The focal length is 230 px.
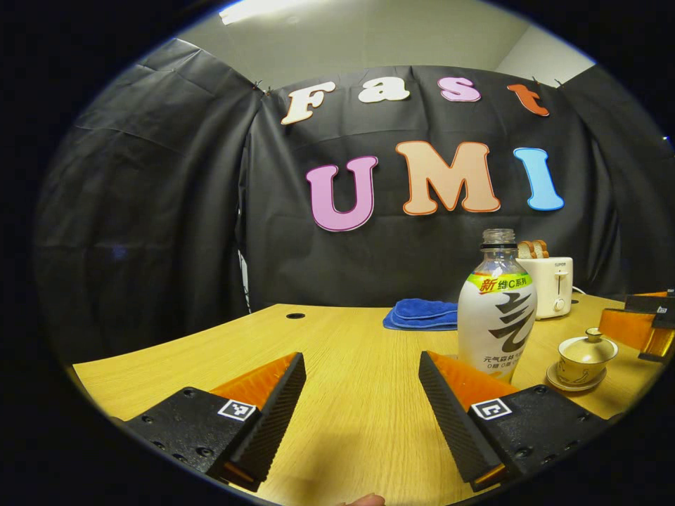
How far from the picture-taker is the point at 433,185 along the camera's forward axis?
0.702 meters

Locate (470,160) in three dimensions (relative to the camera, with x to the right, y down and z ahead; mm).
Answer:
(480, -398, 664)

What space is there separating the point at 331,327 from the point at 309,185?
0.623 meters

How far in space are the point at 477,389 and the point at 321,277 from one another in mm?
752

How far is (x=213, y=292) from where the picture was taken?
0.727 m

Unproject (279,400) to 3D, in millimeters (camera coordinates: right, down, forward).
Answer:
(-32, 85, 89)

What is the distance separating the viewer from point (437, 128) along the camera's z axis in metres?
0.718

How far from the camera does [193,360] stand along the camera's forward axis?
0.930 feet

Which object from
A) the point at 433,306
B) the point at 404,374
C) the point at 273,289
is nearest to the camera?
the point at 404,374

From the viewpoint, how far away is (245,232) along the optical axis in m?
0.810

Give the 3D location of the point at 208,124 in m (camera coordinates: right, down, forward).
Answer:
(-0.574, -0.619, 0.692)

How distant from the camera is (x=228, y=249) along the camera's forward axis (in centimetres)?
77.6

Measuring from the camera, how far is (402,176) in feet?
2.447

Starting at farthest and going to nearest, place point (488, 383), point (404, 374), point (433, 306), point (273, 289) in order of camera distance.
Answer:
point (273, 289) → point (433, 306) → point (404, 374) → point (488, 383)

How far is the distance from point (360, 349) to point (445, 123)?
38.00 inches

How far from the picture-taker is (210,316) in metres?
0.714

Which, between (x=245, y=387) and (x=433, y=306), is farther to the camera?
(x=433, y=306)

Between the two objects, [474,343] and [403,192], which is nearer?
[474,343]

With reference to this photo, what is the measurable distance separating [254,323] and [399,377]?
1.353 feet

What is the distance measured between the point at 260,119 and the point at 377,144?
1.858 feet

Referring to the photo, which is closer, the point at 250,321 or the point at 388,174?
the point at 250,321

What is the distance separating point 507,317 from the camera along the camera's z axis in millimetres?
136

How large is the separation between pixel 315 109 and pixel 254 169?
45.8 centimetres
